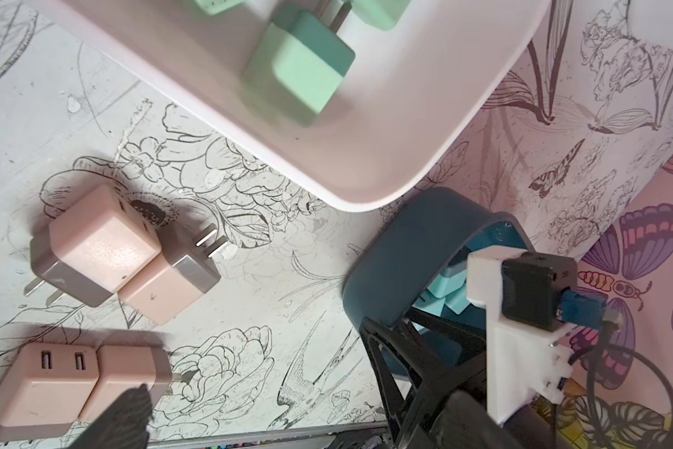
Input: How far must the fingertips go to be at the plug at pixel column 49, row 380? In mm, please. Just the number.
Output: 179
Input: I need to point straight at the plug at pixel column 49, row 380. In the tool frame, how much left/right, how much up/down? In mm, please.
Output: 134 to the left and 87 down
